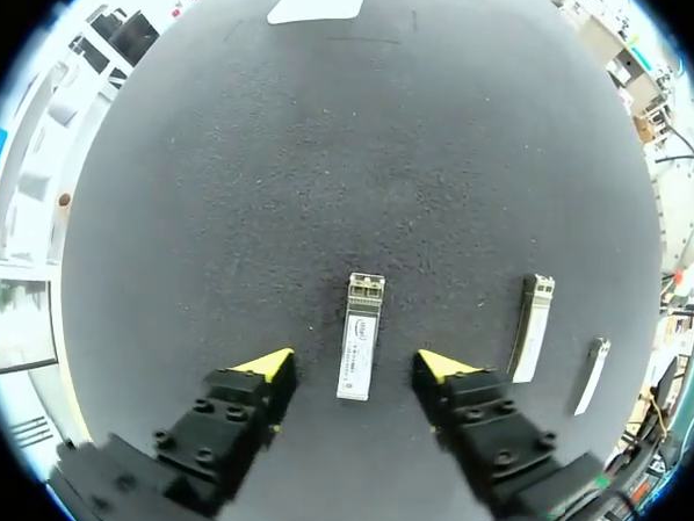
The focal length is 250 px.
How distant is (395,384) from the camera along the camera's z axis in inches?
4.11

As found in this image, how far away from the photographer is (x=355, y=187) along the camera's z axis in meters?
0.113

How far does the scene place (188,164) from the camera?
12.1 centimetres

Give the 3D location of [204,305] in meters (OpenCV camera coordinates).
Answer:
(-0.076, 0.024, 0.113)

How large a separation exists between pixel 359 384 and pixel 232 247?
0.296 ft

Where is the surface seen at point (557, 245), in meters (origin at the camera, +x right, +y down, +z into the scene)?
(0.123, -0.009, 0.103)

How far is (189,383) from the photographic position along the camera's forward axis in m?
0.110

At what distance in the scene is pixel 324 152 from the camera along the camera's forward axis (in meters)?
0.115

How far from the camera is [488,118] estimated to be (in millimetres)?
112

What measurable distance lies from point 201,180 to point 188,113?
0.224ft

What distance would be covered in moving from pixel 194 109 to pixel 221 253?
0.378ft

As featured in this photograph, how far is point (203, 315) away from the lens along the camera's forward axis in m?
0.113

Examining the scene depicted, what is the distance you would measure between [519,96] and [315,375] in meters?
0.222

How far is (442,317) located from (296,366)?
0.240 ft

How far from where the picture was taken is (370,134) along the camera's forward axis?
115mm

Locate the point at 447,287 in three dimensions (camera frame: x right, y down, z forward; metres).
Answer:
(0.047, 0.012, 0.107)

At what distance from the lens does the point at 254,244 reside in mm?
114
